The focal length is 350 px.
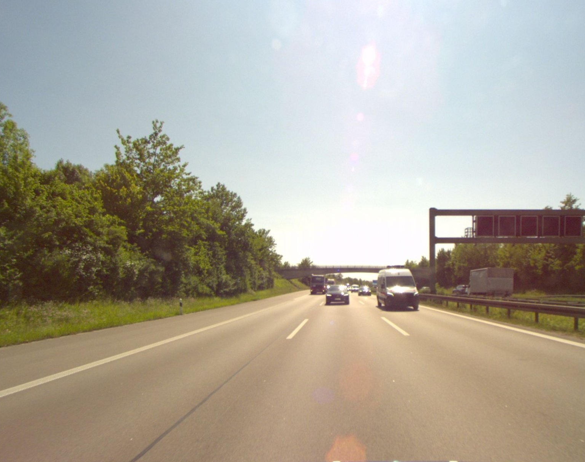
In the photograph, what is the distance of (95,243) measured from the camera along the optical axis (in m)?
21.2

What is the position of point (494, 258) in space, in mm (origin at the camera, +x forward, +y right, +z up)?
(66578, 41712, -5413)

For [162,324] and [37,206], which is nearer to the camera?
[162,324]

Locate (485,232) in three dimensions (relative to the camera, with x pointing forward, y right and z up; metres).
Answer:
(28.61, 16.89, -0.02)

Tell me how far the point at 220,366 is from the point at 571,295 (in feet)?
159

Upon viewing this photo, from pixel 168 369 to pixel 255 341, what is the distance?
376 cm

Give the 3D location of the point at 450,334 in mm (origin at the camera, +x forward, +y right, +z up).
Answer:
(10622, 5316, -3409)

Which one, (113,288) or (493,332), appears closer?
(493,332)

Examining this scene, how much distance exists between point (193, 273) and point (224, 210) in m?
15.6

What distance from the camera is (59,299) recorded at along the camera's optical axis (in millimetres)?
18591

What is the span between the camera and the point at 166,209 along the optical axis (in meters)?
31.0

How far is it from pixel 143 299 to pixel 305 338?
1864 cm

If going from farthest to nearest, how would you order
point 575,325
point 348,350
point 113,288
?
point 113,288, point 575,325, point 348,350

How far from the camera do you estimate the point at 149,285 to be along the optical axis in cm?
2633

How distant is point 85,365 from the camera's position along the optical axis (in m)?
8.05

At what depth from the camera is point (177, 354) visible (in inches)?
353

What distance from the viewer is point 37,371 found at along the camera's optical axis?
7.75 m

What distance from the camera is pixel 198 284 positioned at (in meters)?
34.5

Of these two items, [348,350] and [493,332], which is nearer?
[348,350]

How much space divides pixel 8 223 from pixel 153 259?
409 inches

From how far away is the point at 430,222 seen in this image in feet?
97.4

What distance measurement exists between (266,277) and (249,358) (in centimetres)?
5928

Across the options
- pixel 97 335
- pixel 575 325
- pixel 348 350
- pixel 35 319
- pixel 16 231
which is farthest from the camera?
pixel 16 231
